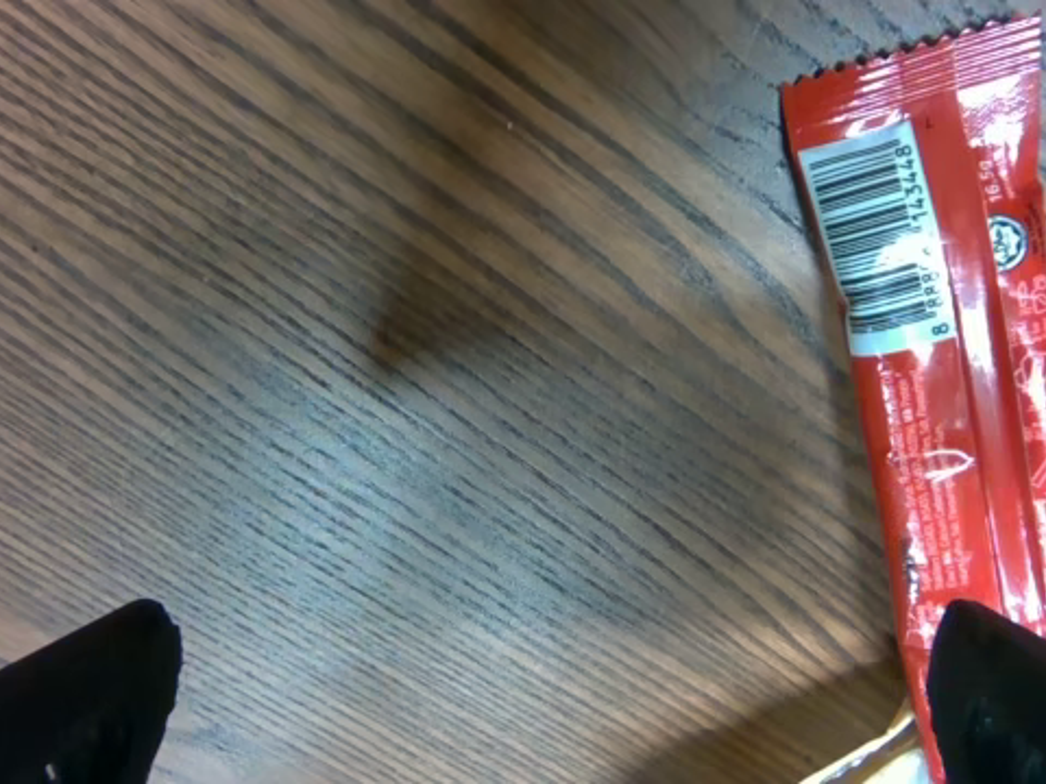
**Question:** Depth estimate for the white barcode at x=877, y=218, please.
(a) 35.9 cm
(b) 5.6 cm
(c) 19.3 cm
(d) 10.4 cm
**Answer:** (d)

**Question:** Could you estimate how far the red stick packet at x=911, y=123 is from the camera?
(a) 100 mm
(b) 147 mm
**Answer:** (a)

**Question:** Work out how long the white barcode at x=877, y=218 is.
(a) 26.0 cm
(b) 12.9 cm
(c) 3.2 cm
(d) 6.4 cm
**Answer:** (c)

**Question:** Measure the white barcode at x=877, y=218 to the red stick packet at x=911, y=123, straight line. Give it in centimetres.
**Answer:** 1.4 cm.

